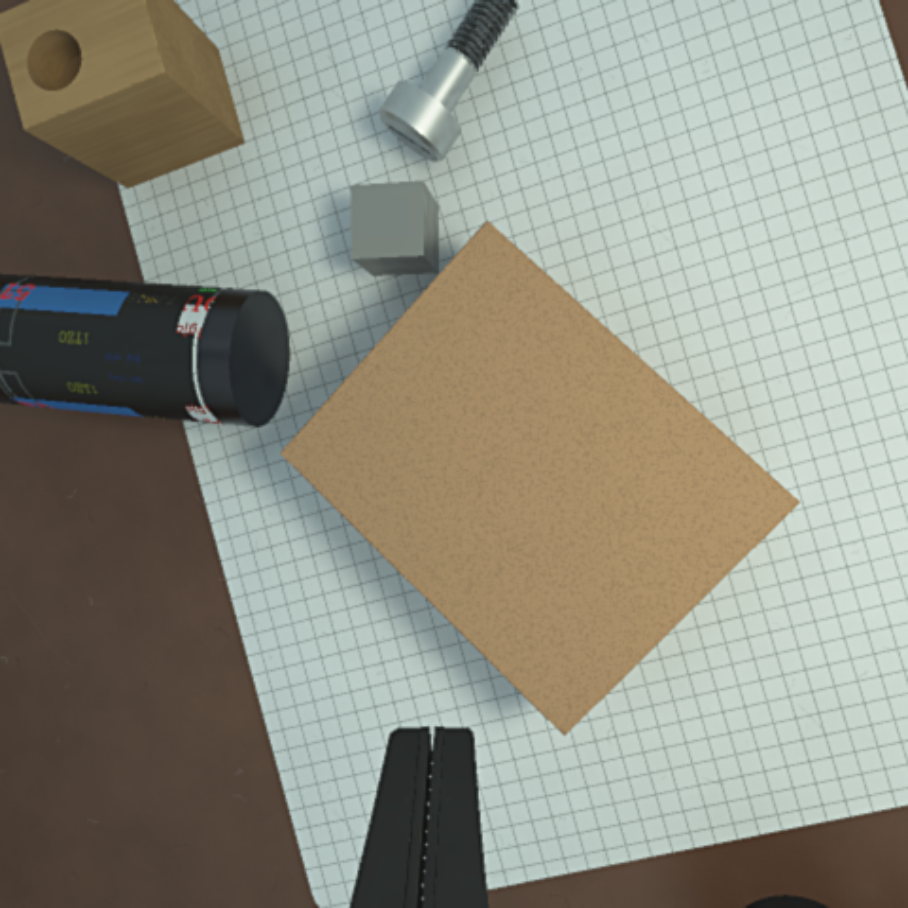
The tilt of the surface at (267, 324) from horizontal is 90°.
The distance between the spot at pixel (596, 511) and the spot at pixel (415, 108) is 20.4 cm.
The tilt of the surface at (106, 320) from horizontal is 17°.
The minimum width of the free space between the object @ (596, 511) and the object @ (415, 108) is 5.4 cm.
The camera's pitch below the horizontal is 79°.
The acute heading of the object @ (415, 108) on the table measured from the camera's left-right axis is 55°.
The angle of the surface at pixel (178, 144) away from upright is 0°.
